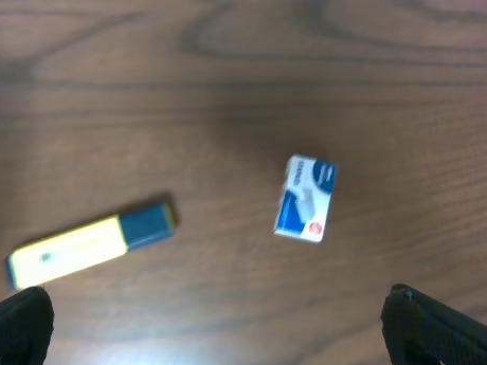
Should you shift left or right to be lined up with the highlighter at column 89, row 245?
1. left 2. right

1. left

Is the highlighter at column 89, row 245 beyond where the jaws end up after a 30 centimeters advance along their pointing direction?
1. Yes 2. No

2. No

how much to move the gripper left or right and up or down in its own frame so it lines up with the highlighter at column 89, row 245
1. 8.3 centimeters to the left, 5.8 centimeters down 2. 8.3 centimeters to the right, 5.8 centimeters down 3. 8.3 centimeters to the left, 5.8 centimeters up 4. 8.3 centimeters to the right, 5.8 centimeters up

1. 8.3 centimeters to the left, 5.8 centimeters down

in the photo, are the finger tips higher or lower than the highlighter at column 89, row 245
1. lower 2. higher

1. lower

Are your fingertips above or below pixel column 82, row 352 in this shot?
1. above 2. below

1. above

